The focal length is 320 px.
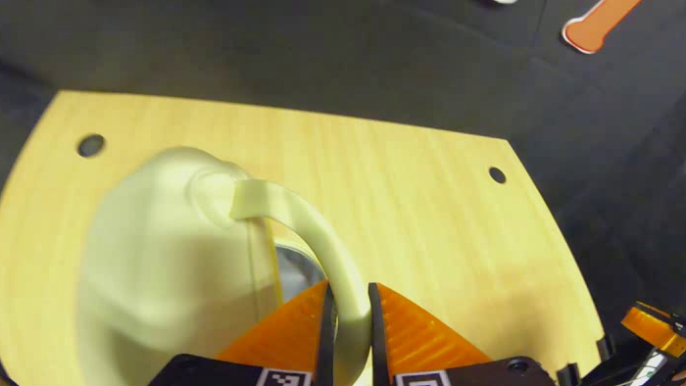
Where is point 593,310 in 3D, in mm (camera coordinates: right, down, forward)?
(401, 238, 358)

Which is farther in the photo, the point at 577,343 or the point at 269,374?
the point at 577,343

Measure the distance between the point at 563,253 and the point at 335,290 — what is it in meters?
0.51

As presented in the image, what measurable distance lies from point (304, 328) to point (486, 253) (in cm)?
42.6

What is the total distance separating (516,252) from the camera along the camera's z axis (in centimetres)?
45.1

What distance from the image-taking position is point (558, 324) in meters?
0.35

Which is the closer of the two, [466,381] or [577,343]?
[466,381]

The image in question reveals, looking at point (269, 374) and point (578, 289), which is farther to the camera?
point (578, 289)

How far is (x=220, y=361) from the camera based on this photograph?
7.0cm

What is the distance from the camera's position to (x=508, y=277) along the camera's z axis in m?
0.42

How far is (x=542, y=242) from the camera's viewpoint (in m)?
0.46

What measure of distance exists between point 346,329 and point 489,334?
1.130 feet

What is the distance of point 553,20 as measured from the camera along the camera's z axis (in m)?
0.36

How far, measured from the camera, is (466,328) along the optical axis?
361 mm

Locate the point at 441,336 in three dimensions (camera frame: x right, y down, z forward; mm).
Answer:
(32, 56, 92)

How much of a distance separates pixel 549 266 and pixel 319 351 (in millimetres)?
493

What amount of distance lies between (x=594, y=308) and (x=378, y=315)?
499mm

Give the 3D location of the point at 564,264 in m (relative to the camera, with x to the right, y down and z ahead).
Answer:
(0.375, 0.153, 0.429)

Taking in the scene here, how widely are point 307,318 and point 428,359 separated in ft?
0.16

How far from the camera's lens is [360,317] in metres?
0.12

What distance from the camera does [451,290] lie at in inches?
15.96
